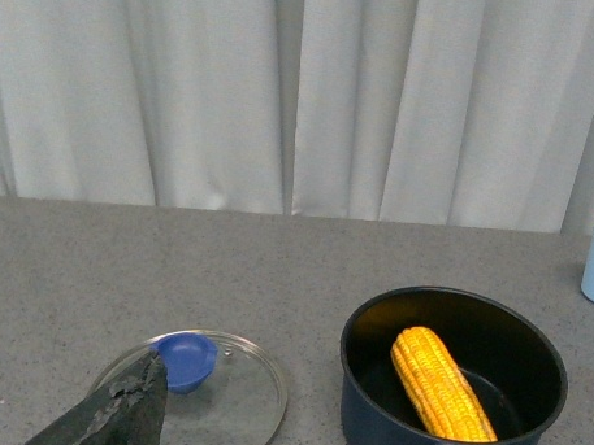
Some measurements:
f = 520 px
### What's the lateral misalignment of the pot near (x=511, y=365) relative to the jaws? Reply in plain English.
Measured sideways from the fingers, the position of the pot is 145 mm to the right.

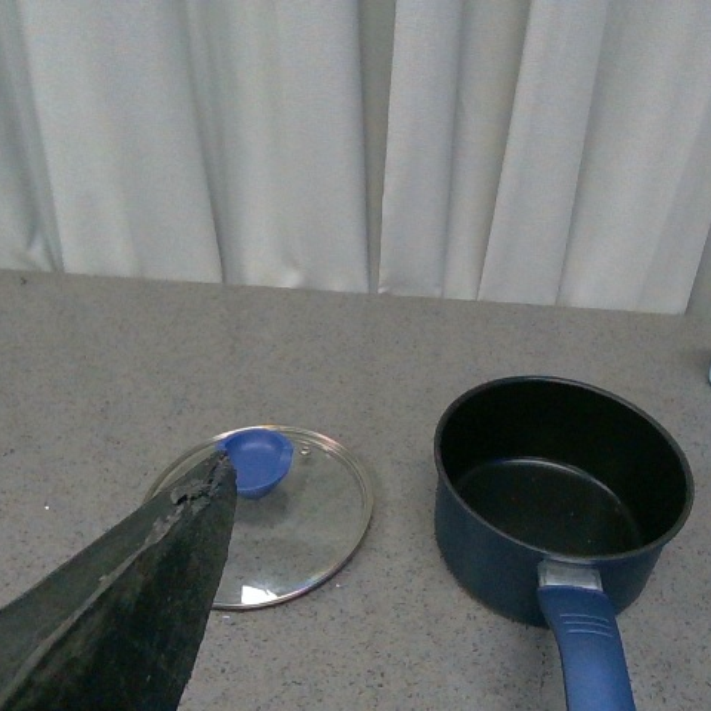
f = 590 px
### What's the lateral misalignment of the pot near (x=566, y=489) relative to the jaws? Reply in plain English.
Measured sideways from the fingers, the position of the pot is 103 mm to the right.

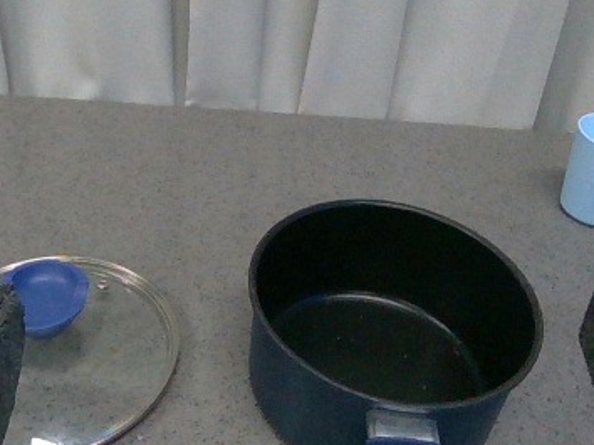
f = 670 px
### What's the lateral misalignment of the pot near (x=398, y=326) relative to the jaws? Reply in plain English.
Measured sideways from the fingers, the position of the pot is 104 mm to the right.

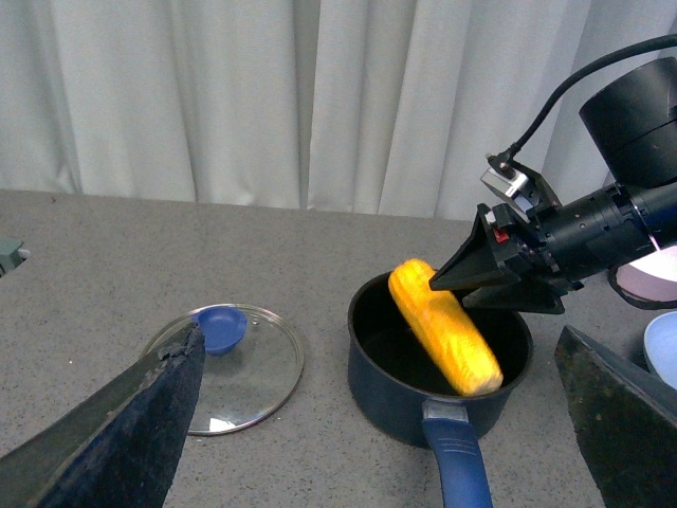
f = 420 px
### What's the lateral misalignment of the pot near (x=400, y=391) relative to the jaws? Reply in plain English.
Measured sideways from the fingers, the position of the pot is 39 mm to the right.

